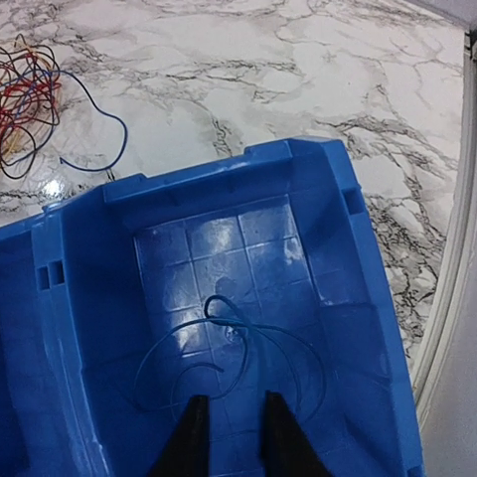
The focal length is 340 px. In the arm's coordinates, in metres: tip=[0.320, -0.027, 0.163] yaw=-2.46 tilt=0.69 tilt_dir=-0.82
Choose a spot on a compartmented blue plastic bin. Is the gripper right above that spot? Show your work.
Compartmented blue plastic bin: at (48, 307)
Spot straight below the gripper: (245, 354)
Offset right in the image ~ -0.092 m
Offset up in the image ~ 0.030 m
Image right, in the arm's axes = (cos(yaw), sin(yaw)) = (cos(-2.46), sin(-2.46)) = (-0.777, -0.630)
Image up, in the arm's axes = (-sin(yaw), cos(yaw)) = (0.630, -0.777)
Move = offset right * image right + offset up * image up = -0.092 * (-0.777, -0.630) + 0.030 * (0.630, -0.777) = (0.090, 0.035) m
Goal = tip + move = (0.320, -0.027) + (0.090, 0.035) = (0.410, 0.008) m
Length of the move = sqrt(0.090**2 + 0.035**2) = 0.097 m
Lined up (within 0.02 m)? 0.097 >= 0.02, so no
